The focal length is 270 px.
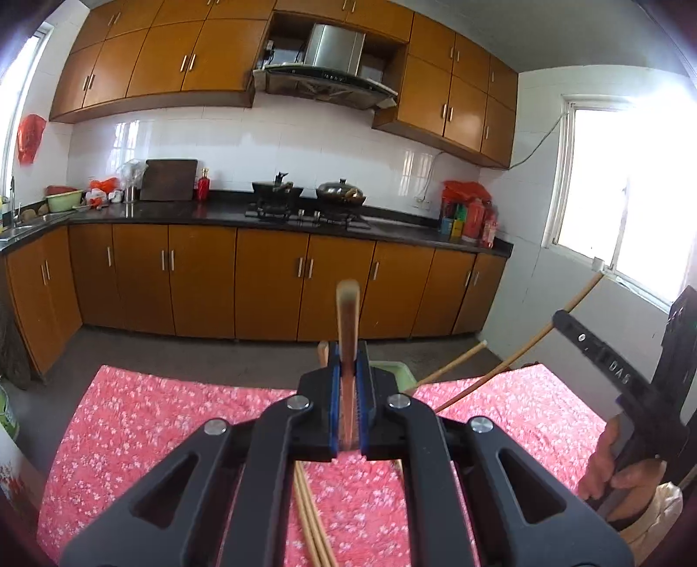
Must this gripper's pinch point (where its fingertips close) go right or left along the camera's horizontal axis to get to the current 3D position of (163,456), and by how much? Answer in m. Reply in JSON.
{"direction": "left", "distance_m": 0.277}

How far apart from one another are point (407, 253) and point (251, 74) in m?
1.446

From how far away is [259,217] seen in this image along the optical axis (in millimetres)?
1360

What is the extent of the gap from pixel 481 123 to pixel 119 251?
257.4 centimetres

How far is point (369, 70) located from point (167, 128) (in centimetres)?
156.1

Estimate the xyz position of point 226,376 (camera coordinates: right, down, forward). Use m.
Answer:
(-0.644, 0.487, 1.265)

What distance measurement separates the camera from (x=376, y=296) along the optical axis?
1659 millimetres

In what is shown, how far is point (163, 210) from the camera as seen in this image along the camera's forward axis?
1.238m

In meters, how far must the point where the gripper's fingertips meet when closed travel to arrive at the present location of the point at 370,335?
1.683

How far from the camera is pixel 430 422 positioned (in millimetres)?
64

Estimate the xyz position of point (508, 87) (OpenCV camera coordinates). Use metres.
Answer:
(1.379, -1.688, 1.508)

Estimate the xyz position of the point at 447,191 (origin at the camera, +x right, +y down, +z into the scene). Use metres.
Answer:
(0.836, -0.788, 2.047)

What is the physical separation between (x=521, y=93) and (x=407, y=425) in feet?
8.876

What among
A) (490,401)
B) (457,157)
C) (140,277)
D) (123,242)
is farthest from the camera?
(457,157)

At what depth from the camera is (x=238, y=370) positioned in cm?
133.2

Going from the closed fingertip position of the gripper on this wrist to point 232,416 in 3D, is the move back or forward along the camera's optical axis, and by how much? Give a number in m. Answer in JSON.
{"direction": "forward", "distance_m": 0.261}

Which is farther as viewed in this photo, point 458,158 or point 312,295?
point 458,158

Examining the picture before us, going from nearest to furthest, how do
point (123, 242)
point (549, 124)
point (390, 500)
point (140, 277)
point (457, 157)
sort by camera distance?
point (390, 500) → point (123, 242) → point (140, 277) → point (549, 124) → point (457, 157)

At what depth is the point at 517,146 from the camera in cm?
169.7

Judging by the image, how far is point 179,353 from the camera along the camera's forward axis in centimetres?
131.1

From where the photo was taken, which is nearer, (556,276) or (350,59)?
(350,59)

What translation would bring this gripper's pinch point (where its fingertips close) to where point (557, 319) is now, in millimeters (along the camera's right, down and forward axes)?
(193, -3, 59)

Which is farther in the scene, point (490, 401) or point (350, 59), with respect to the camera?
point (350, 59)

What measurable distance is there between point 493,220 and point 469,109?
35.01 inches

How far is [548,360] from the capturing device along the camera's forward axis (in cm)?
149.3

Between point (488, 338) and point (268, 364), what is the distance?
177.7cm

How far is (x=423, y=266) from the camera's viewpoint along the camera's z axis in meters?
1.671
